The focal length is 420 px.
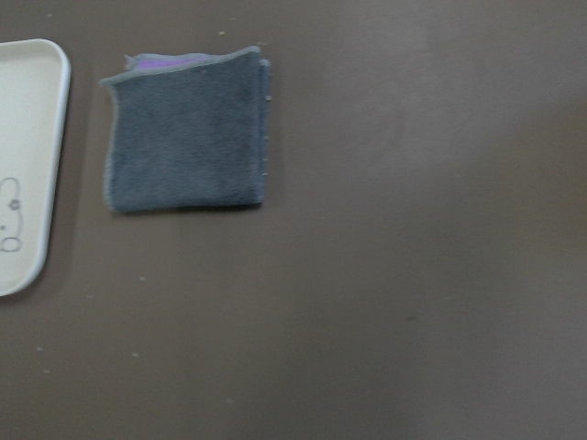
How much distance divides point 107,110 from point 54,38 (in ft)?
0.305

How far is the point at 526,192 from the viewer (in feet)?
0.961

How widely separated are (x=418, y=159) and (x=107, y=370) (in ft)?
0.898

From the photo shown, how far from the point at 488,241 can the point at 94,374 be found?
0.975 ft

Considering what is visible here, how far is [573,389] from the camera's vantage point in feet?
0.876

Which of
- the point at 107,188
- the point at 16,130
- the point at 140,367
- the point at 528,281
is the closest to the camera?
the point at 528,281

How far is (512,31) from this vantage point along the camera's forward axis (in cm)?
31.5

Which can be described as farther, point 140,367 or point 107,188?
point 107,188

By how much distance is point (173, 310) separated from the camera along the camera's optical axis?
311 mm

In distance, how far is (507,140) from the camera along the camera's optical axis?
301 mm

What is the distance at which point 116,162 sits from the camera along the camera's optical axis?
0.330 m

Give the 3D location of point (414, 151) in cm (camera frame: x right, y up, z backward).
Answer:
(8.7, 4.9, -30.9)

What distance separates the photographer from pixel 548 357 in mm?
272

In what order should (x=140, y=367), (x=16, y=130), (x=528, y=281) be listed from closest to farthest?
(x=528, y=281), (x=140, y=367), (x=16, y=130)

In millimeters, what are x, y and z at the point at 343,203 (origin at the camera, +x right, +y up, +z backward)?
(36, 11, -309)

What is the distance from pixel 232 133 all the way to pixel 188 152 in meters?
0.037

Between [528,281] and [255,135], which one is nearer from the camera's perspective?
[528,281]

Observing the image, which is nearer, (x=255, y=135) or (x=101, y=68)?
(x=255, y=135)

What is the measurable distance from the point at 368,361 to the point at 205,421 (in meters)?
0.120

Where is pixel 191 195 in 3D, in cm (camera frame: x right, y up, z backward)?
(-7.8, 1.7, -31.8)

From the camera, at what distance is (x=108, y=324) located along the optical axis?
12.44 inches

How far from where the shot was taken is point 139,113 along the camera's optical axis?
0.336 metres

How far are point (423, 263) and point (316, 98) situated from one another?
0.147m
